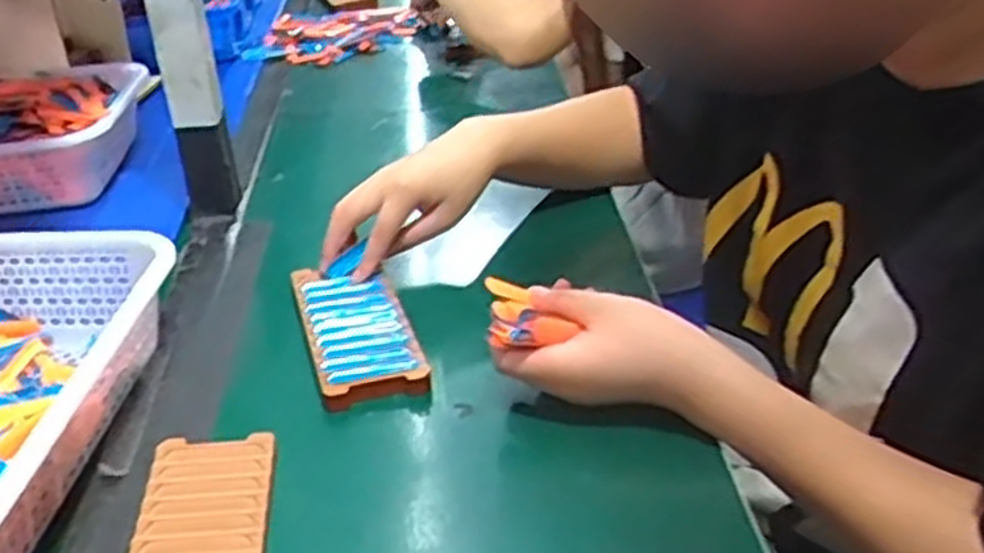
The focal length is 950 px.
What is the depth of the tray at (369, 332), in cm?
70.9
